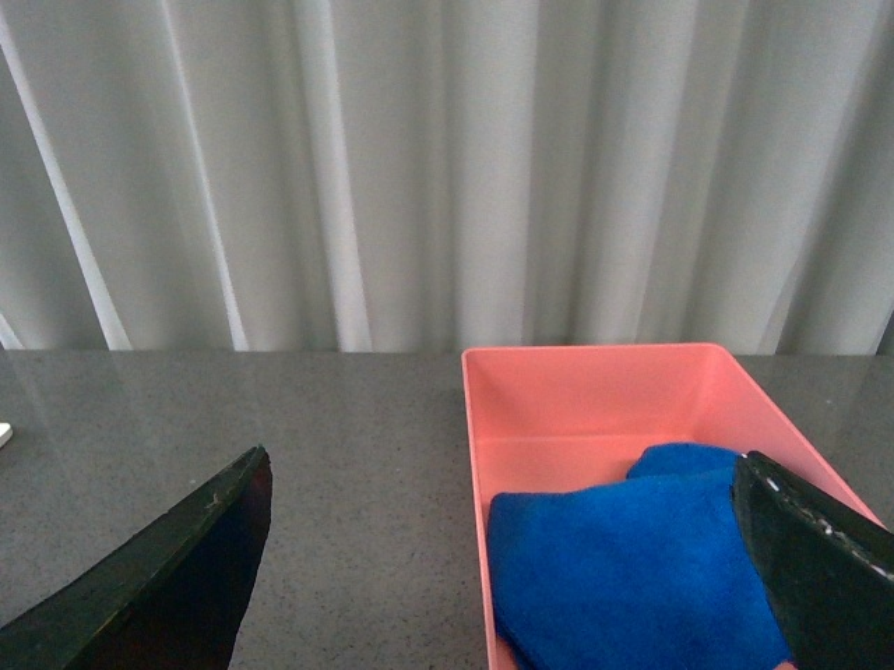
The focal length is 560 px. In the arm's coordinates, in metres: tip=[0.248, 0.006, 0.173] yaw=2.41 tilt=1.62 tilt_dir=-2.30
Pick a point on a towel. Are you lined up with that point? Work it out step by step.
Towel: pixel (627, 572)
Spot straight below the gripper: below the picture
Offset right in the picture ≈ 0.100 m
Offset up in the picture ≈ 0.172 m
Picture right, in the arm's axes = (cos(yaw), sin(yaw)) = (cos(2.41), sin(2.41)) = (-0.744, 0.668)
Picture up, in the arm's axes = (-sin(yaw), cos(yaw)) = (-0.668, -0.744)
Move = offset right × picture right + offset up × picture up = 0.100 × (-0.744, 0.668) + 0.172 × (-0.668, -0.744) = (-0.189, -0.061) m
Target = tip + move = (0.248, 0.006) + (-0.189, -0.061) = (0.059, -0.055) m
Length of the move = √((-0.189)² + (-0.061)²) = 0.199 m
Lined up (within 0.02 m)? 0.199 ≥ 0.02, so no
